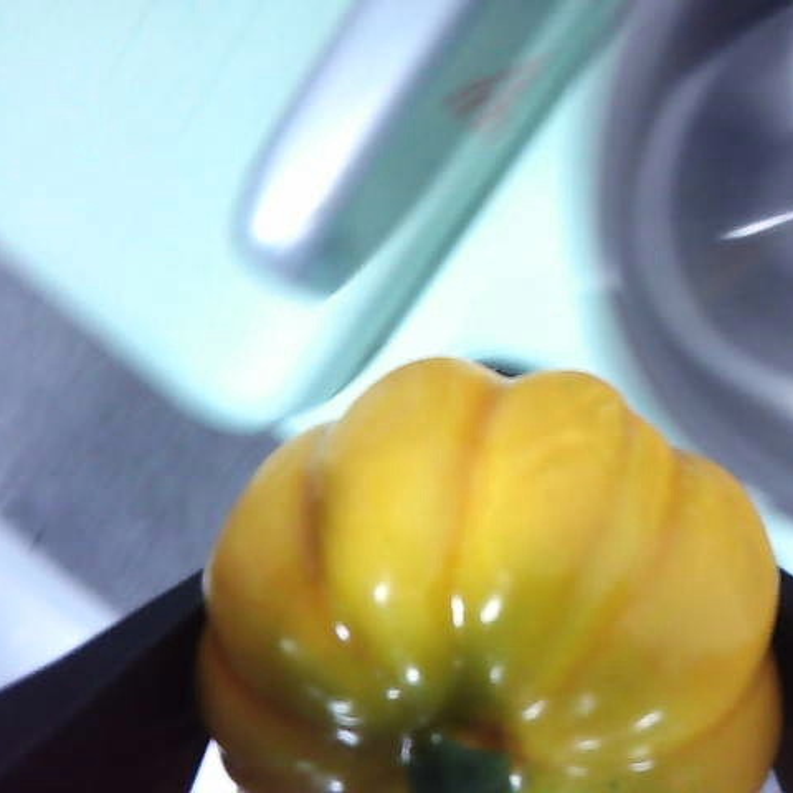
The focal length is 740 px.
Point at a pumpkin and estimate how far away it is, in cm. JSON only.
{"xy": [481, 562], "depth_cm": 7.7}
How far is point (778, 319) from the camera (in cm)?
20.8
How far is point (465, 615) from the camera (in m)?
0.075
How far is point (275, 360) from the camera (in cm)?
21.7
